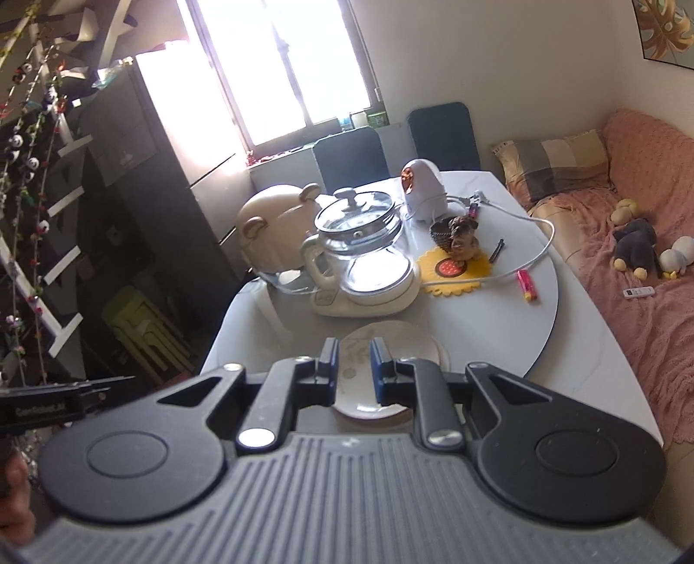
the surface at <348, 30> depth value ... 1.44m
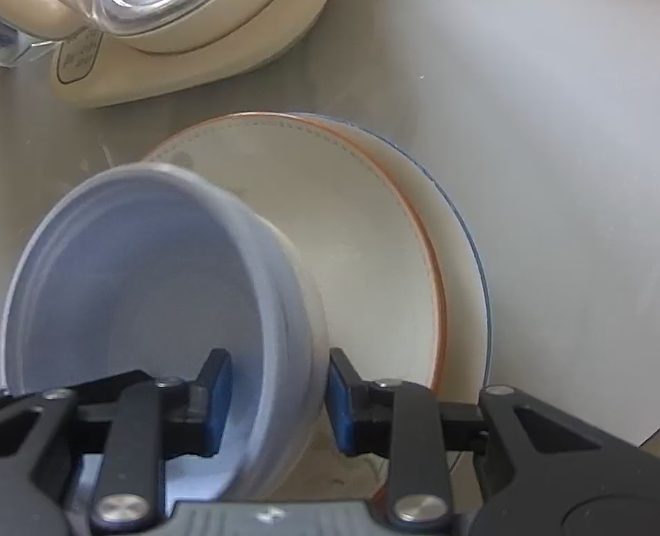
the surface at <46, 415> depth value ... 0.08m
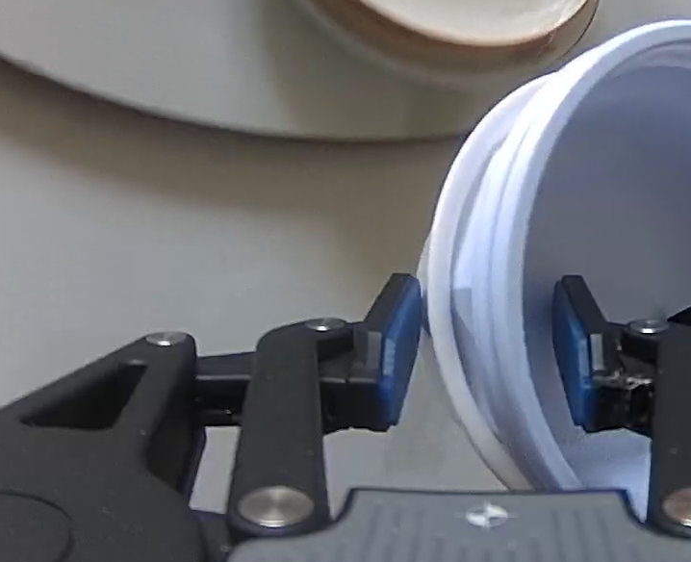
the surface at <184, 312> depth value ... 0.30m
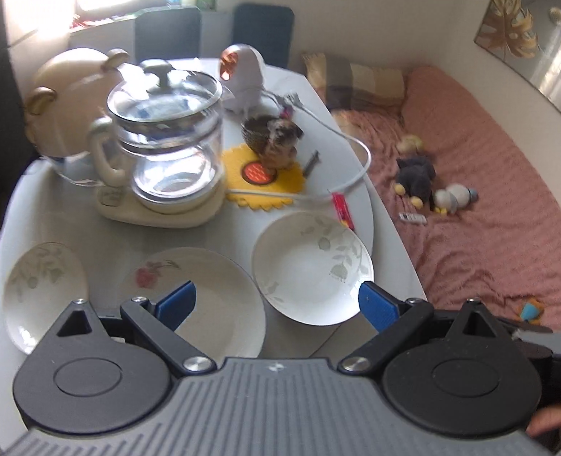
the surface at <468, 74> depth value ... 1.25m
